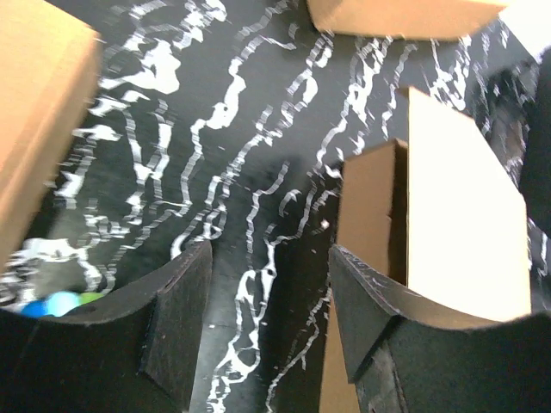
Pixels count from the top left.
viewer distance to point [304, 240] ... 27 cm
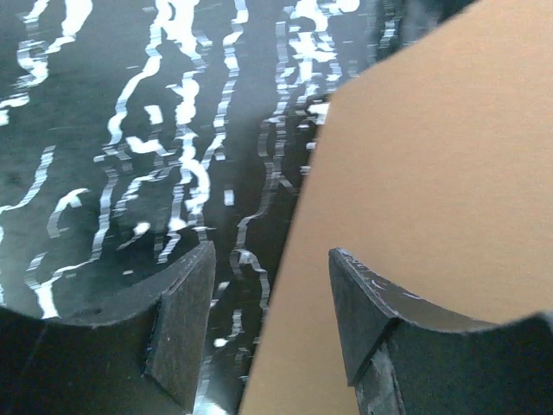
viewer distance to point [332, 126] ... 26 cm
